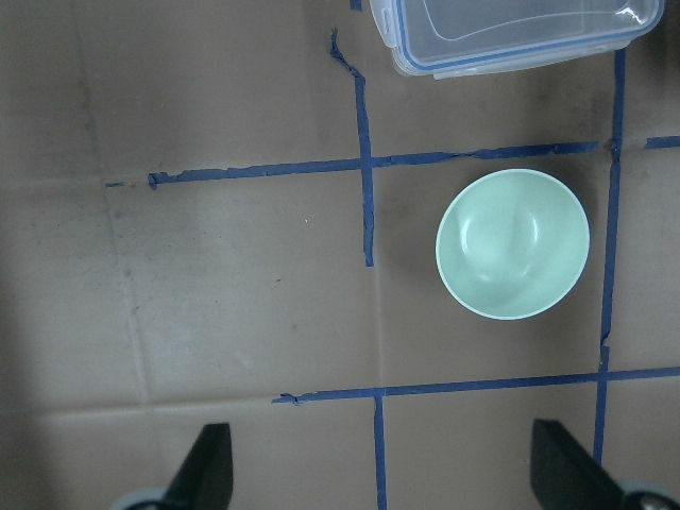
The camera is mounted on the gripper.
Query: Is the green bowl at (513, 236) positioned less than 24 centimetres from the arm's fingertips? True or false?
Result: False
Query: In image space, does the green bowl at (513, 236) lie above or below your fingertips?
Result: Above
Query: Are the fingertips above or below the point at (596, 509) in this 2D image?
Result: Above
